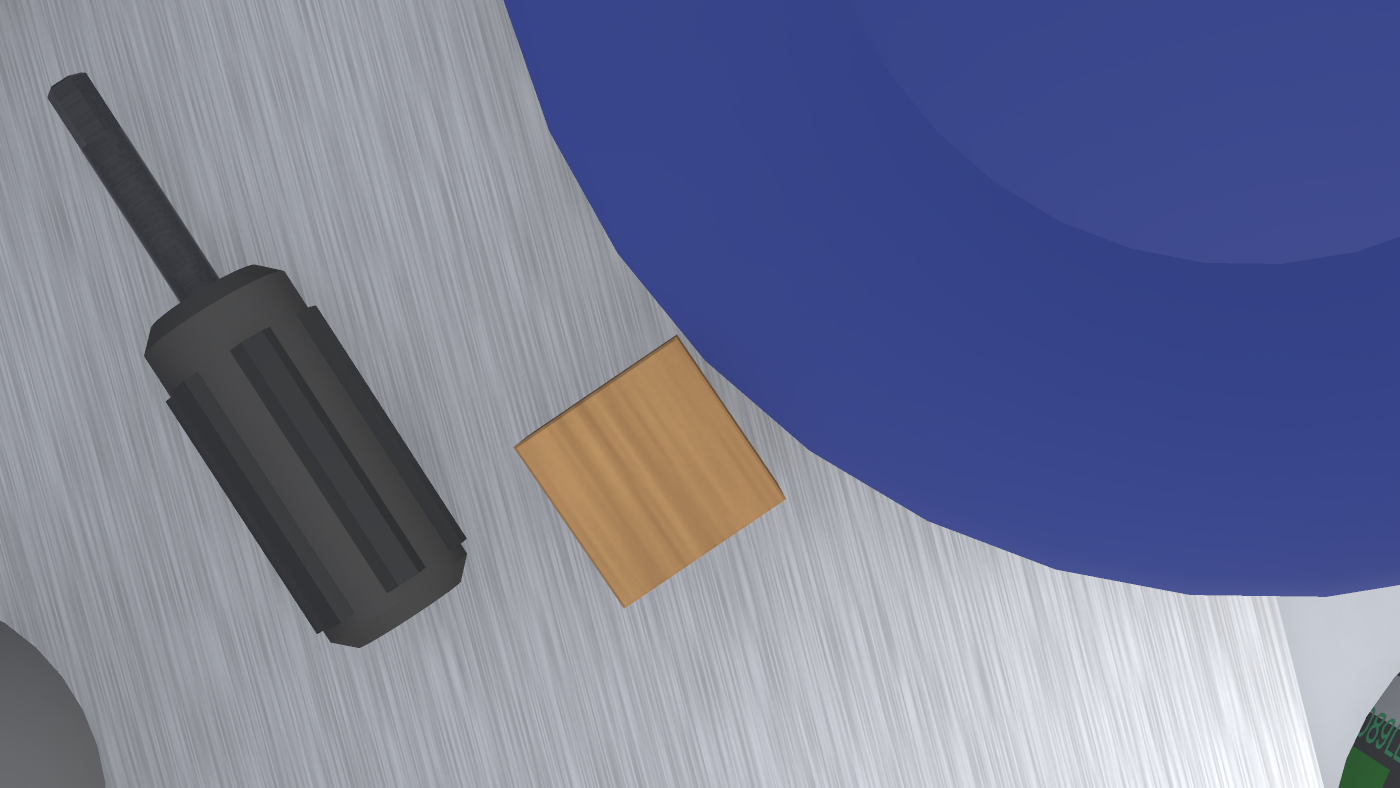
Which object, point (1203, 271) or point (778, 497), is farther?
point (1203, 271)

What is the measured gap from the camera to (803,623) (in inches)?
12.36

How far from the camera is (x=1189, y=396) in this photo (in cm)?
30.2

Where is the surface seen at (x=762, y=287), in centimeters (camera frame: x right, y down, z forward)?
(0.9, -1.6, 29.7)

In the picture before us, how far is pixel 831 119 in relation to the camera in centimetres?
30.3

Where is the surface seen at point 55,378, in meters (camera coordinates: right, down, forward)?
(-0.101, -0.002, 0.312)

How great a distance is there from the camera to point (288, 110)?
1.017 feet

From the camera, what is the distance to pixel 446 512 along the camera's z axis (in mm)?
298

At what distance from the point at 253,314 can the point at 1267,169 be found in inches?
6.10

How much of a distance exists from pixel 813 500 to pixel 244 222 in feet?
0.324

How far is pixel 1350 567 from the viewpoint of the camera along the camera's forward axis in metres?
0.298

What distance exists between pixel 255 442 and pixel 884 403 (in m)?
0.092

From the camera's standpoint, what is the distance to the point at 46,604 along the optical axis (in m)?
0.313

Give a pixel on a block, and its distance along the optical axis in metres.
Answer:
(650, 471), 0.285 metres

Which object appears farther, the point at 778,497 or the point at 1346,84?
the point at 1346,84

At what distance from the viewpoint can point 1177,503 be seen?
299 mm

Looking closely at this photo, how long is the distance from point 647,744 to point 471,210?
8.8 centimetres
